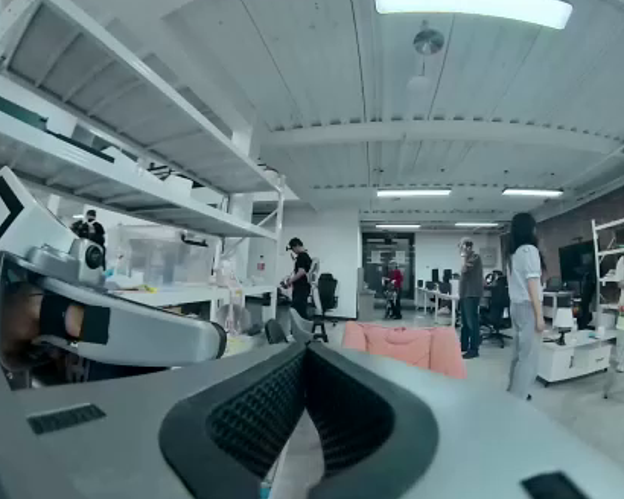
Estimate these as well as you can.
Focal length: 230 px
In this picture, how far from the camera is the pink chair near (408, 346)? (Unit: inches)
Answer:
Around 47.0 inches
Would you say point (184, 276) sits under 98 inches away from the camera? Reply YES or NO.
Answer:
YES
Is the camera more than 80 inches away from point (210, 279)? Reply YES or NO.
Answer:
NO
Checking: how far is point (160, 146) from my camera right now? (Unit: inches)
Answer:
Around 47.2 inches
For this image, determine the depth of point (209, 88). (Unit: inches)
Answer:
Around 65.0 inches
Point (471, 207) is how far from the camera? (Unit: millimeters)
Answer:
Around 4994 millimeters
